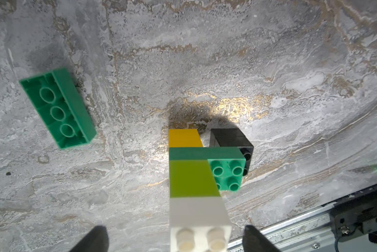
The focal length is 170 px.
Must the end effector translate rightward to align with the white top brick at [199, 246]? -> Yes
